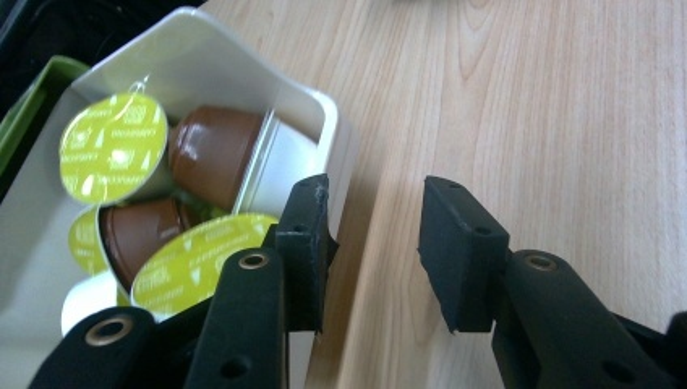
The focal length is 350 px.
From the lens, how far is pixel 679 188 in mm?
112

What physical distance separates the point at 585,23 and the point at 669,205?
0.087m

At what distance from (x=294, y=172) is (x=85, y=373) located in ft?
0.348

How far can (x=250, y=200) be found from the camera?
0.141m

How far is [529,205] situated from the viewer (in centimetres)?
13.7

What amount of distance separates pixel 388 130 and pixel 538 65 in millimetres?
78

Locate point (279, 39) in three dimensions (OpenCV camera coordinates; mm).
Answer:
(-59, -143, 324)

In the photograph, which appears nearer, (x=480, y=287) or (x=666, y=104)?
(x=480, y=287)

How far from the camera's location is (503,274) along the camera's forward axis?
7.3 cm

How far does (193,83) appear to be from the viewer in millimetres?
154

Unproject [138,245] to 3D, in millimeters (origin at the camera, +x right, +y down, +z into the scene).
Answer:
(-81, 20, 139)

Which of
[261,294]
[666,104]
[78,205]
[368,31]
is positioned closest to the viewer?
[261,294]

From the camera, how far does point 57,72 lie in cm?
17.8

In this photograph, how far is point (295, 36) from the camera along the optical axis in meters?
0.307

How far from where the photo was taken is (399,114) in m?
0.197

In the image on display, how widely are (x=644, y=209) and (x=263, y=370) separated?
13.0 cm

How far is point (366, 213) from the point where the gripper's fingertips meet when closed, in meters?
0.072

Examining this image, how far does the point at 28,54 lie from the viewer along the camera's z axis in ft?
2.289

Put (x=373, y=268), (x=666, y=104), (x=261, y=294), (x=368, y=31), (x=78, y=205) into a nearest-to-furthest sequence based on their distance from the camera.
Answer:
(x=261, y=294) < (x=666, y=104) < (x=373, y=268) < (x=78, y=205) < (x=368, y=31)

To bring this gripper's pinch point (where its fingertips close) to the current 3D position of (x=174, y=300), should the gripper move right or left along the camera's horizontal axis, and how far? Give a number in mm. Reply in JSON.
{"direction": "left", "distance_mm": 59}

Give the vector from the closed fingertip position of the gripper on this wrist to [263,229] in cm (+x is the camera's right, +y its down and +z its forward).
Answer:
(-4.0, 0.6, 1.9)

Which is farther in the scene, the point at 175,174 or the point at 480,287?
the point at 175,174

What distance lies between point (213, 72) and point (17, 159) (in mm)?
115

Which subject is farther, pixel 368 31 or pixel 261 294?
pixel 368 31

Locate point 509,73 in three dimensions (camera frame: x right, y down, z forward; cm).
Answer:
(7.8, -5.7, 16.4)

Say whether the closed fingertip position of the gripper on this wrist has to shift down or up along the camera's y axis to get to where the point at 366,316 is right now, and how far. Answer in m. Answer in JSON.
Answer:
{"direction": "down", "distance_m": 0.049}

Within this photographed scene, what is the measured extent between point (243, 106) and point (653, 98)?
161 mm
